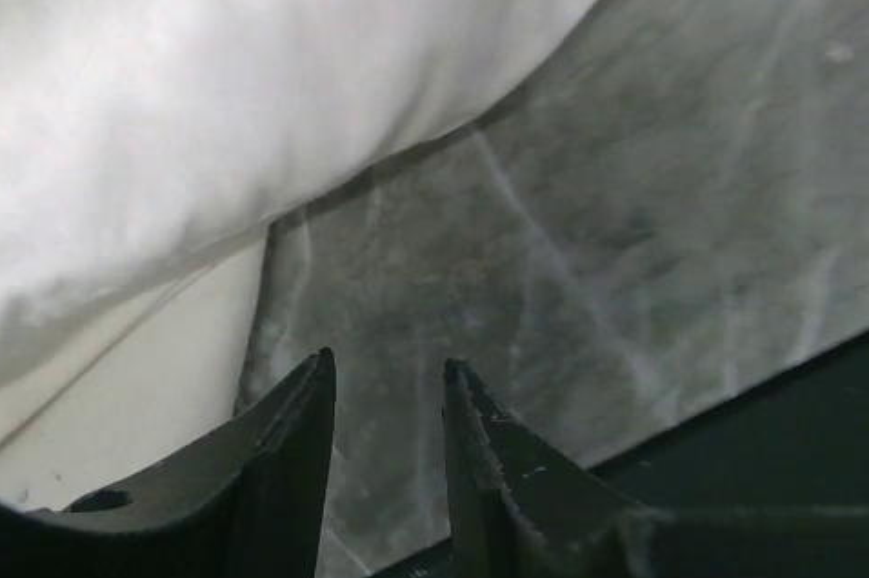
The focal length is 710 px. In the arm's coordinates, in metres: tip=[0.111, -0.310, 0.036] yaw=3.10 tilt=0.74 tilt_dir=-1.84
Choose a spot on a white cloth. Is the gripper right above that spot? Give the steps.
White cloth: pixel (113, 57)
Going straight down, the gripper lands at: (370, 344)
Offset right in the picture: about -0.052 m
Offset up in the picture: about 0.064 m
Picture right, in the arm's axes = (cos(yaw), sin(yaw)) = (cos(3.10), sin(3.10)) = (-0.999, 0.042)
Picture up, in the arm's axes = (-sin(yaw), cos(yaw)) = (-0.042, -0.999)
Move = offset right * picture right + offset up * picture up = -0.052 * (-0.999, 0.042) + 0.064 * (-0.042, -0.999) = (0.049, -0.066) m
New position = tip + move = (0.111, -0.310) + (0.049, -0.066) = (0.160, -0.376) m
Length of the move = sqrt(0.049^2 + (-0.066)^2) = 0.082 m
Lined up (within 0.02 m)? 0.082 >= 0.02, so no
